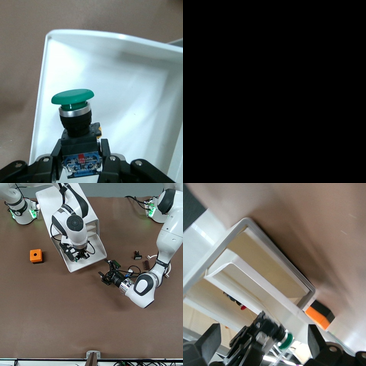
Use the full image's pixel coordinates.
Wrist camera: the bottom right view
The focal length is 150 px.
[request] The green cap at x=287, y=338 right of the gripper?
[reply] Yes
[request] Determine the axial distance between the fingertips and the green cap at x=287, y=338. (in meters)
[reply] About 0.09 m along the axis.
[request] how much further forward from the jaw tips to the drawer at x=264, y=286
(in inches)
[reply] 3 in more.
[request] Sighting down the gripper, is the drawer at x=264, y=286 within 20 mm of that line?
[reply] No
